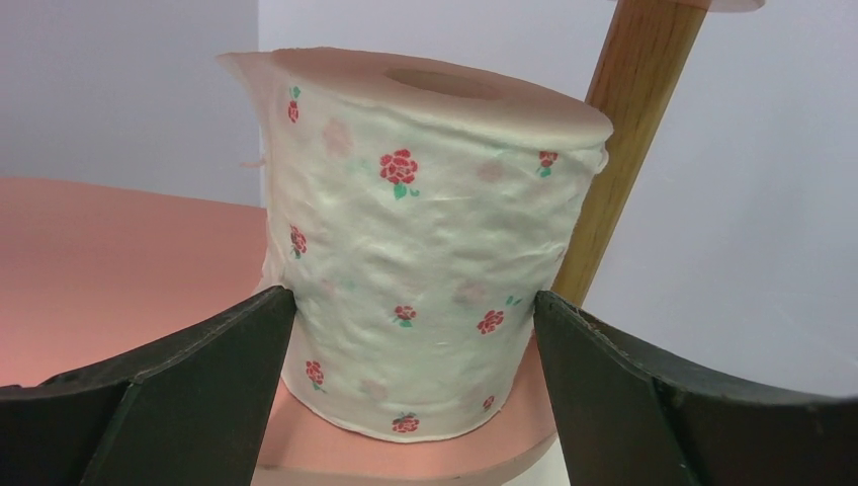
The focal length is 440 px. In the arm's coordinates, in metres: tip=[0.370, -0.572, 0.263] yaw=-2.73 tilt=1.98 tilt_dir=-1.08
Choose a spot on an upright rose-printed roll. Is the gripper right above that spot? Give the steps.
Upright rose-printed roll: pixel (425, 203)
Going straight down, the gripper lands at: (391, 400)
Offset right in the picture ≈ -0.003 m
Offset up in the picture ≈ -0.024 m, ignoring height (the point only appears above the landing spot because of the viewpoint)
Picture right, in the arm's axes = (cos(yaw), sin(yaw)) = (cos(-2.73), sin(-2.73)) = (-0.916, -0.400)
Picture up, in the arm's axes = (-sin(yaw), cos(yaw)) = (0.400, -0.916)
Move = offset right × picture right + offset up × picture up = -0.003 × (-0.916, -0.400) + (-0.024) × (0.400, -0.916) = (-0.007, 0.023) m
Target = tip + move = (0.370, -0.572) + (-0.007, 0.023) = (0.363, -0.549) m
Length of the move = √((-0.007)² + 0.023²) = 0.024 m
Lined up (within 0.02 m)? 0.024 ≥ 0.02, so no
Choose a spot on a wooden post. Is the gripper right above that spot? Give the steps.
Wooden post: pixel (627, 132)
Going straight down, the gripper lands at: (391, 400)
Offset right in the picture ≈ 0.070 m
Offset up in the picture ≈ 0.041 m
Picture right, in the arm's axes = (cos(yaw), sin(yaw)) = (cos(-2.73), sin(-2.73)) = (-0.916, -0.400)
Picture up, in the arm's axes = (-sin(yaw), cos(yaw)) = (0.400, -0.916)
Move = offset right × picture right + offset up × picture up = 0.070 × (-0.916, -0.400) + 0.041 × (0.400, -0.916) = (-0.048, -0.066) m
Target = tip + move = (0.370, -0.572) + (-0.048, -0.066) = (0.322, -0.638) m
Length of the move = √((-0.048)² + (-0.066)²) = 0.082 m
Lined up (within 0.02 m)? 0.082 ≥ 0.02, so no
